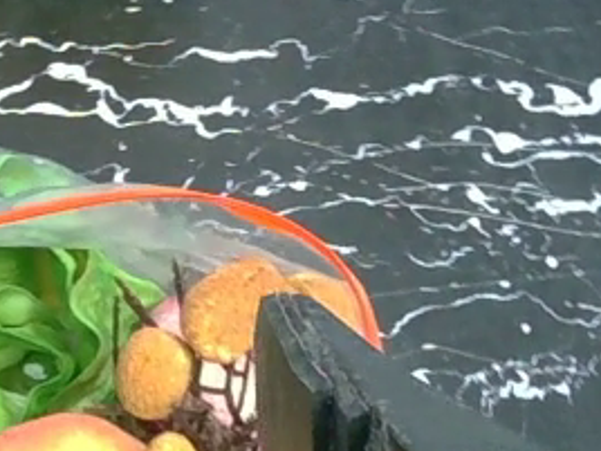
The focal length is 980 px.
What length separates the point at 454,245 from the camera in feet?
1.88

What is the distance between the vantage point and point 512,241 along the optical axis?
58.7cm

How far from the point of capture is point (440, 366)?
53.4 centimetres

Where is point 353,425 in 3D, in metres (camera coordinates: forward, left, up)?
(0.093, -0.004, -0.019)

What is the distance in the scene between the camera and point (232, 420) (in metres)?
0.24

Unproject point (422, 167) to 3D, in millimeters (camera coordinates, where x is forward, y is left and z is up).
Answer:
(592, -69, 35)

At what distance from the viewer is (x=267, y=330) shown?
0.433ft

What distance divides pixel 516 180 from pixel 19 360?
0.40m

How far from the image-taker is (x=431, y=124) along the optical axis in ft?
2.00

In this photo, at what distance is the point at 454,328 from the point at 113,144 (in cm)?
21.1

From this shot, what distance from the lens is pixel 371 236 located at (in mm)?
557

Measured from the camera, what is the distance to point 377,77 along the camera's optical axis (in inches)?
24.14

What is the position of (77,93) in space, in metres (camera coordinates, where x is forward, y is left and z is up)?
(0.540, 0.128, 0.075)

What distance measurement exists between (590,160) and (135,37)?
291 mm

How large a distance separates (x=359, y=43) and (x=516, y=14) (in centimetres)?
12.1

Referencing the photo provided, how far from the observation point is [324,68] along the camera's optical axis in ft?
1.98
